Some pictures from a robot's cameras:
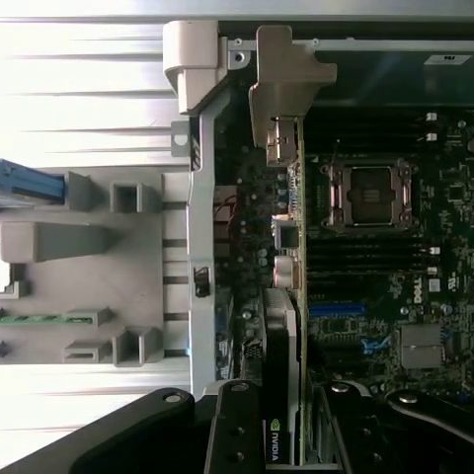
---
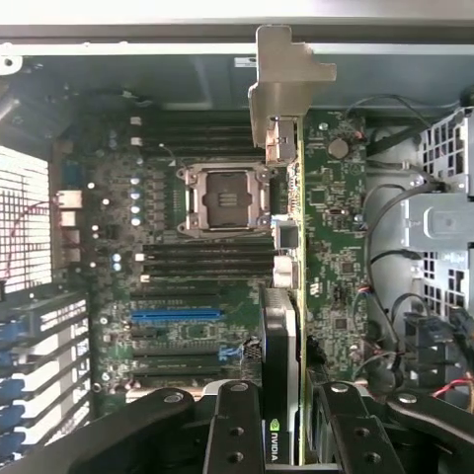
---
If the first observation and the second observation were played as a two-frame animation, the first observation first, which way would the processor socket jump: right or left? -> left
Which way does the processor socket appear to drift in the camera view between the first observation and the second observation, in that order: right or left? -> left
